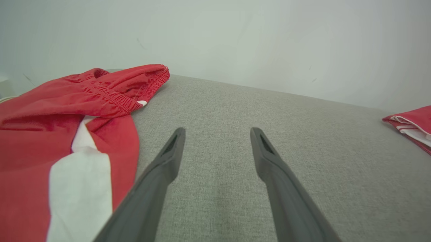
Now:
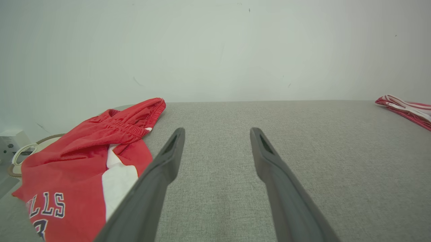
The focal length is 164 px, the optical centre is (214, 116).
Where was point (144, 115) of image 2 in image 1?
[139, 84]
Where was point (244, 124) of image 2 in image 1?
[267, 118]
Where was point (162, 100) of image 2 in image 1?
[166, 68]
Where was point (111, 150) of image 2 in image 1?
[83, 123]
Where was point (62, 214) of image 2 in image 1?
out of view
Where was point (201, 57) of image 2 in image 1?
[221, 27]
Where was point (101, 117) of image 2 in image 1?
[82, 76]
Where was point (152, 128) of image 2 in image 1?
[147, 102]
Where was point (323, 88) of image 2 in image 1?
[350, 91]
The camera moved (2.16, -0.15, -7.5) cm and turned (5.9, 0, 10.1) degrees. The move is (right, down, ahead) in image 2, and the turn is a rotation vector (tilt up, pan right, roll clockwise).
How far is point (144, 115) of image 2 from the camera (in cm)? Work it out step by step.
In image 1: (139, 84)
Lens distortion: small
Corrected for the turn = (139, 84) rotated by (-5.9, 0, -10.1) degrees = (137, 115)
Parallax in x = 137 − 144 = -7 px, too small to triangulate
Depth ≈ 32.2 cm
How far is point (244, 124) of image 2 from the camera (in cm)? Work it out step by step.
In image 1: (267, 118)
Lens distortion: small
Corrected for the turn = (267, 118) rotated by (-5.9, 0, -10.1) degrees = (268, 125)
Parallax in x = 268 − 244 = 24 px
Pixels from centre = 268 − 214 = 54 px
Depth = (focal length × move right − pixels from centre × move ahead) / parallax = (164 × 2.16 − 54 × (-7.5)) / 24 = (354.24 − (-405)) / 24 = 759.24 / 24 = 31.6 cm
